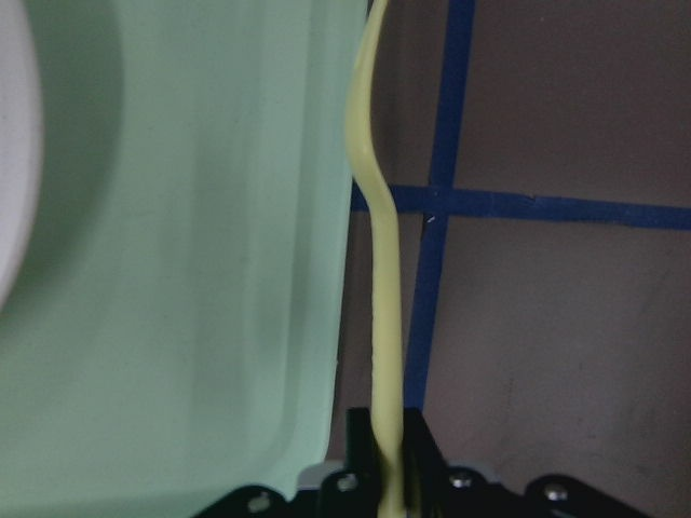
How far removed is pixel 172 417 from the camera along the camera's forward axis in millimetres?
170

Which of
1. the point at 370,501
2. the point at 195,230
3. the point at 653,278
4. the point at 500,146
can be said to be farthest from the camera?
the point at 653,278

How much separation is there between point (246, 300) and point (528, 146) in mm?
121

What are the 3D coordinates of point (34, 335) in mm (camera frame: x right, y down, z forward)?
(-96, 23, 153)

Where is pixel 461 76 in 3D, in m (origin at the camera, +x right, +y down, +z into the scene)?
(0.041, -0.066, 0.180)

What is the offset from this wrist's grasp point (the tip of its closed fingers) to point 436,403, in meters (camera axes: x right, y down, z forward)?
(0.024, 0.000, 0.042)

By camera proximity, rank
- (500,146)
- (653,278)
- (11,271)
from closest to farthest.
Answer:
(11,271) → (500,146) → (653,278)

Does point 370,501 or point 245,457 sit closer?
point 370,501

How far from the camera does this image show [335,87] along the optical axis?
0.543ft

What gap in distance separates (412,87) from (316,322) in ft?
0.29

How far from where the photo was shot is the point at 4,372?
0.15m

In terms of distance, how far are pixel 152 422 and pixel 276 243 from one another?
7.3 centimetres

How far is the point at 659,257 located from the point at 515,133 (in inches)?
3.67

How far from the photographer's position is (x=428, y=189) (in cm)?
18.3

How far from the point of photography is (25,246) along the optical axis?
143 mm

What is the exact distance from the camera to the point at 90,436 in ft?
0.54

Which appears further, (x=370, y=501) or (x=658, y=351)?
(x=658, y=351)

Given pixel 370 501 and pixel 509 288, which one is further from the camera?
pixel 509 288

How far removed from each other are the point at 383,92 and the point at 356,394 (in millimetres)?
111

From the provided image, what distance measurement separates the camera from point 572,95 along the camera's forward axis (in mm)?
194

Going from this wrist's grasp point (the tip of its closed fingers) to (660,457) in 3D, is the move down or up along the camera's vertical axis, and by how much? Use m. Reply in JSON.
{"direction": "down", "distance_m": 0.040}

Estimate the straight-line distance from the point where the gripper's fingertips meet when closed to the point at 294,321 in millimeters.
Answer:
50

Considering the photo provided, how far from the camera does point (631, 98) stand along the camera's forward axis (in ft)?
0.66

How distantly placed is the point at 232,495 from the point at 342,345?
0.271 feet

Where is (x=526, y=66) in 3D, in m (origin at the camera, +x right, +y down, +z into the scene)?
(0.067, -0.072, 0.186)

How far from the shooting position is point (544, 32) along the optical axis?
0.19 metres

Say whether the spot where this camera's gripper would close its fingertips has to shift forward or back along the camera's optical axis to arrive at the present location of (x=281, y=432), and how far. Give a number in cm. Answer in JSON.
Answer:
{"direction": "forward", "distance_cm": 2.2}
